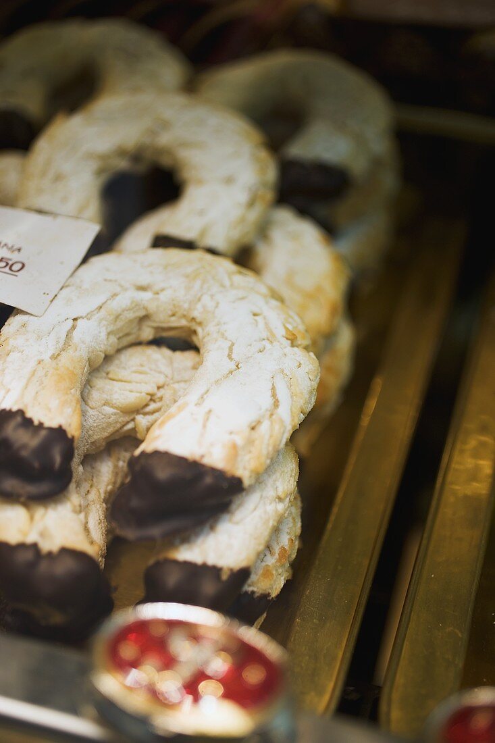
distant one of the chocolate-dipped end near (169, 496), the horseshoe-shaped pastry near (163, 140) - The horseshoe-shaped pastry
distance from camera to the surface at (78, 313) - 366 mm
the surface at (200, 280) depth estimate - 383 mm
range to the surface at (257, 591) - 343 mm
viewer distance to the surface at (227, 344) - 362 mm
